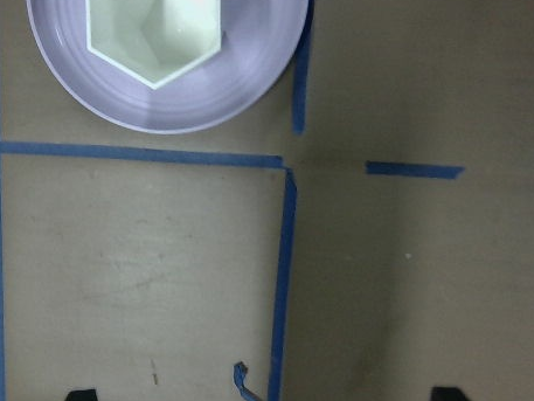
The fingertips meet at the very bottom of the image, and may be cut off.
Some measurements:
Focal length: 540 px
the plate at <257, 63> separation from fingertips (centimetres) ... 28
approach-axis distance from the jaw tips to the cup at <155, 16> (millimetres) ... 259
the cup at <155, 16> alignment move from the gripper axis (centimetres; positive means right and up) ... [-6, 17]
